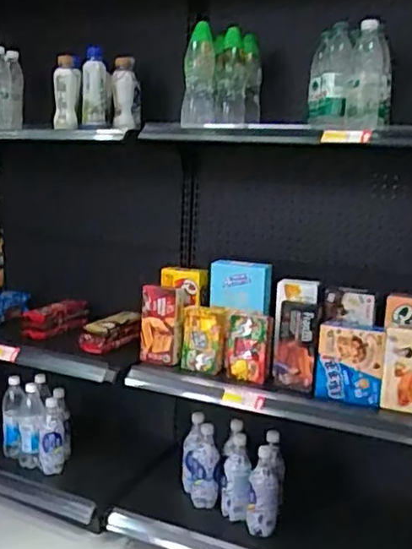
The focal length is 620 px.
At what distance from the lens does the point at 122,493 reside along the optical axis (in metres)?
1.528

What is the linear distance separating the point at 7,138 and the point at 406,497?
136.7 centimetres

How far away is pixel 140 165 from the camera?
147.1 cm

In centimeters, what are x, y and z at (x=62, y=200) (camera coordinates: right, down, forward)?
(-38.7, -20.0, 165.8)

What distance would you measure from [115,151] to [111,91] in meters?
0.182

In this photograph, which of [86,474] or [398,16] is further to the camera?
[86,474]

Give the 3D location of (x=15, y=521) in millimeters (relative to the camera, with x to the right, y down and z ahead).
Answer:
(-449, 582, 1443)

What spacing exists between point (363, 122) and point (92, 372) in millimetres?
816

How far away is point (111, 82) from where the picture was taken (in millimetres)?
1487

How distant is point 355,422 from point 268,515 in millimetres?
293

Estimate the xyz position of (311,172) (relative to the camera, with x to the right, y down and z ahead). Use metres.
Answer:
(0.255, -0.246, 1.513)

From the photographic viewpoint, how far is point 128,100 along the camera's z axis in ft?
5.004

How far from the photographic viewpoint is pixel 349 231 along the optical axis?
155.0 centimetres

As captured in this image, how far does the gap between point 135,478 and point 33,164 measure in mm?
832

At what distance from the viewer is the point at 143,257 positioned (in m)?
1.727

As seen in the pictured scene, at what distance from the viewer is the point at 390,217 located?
4.962 feet

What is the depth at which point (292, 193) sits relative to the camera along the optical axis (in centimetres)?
154.4

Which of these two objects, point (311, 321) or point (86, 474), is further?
point (86, 474)

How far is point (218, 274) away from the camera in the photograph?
1.432 metres

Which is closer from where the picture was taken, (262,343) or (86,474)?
(262,343)

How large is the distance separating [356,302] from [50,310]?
820 millimetres
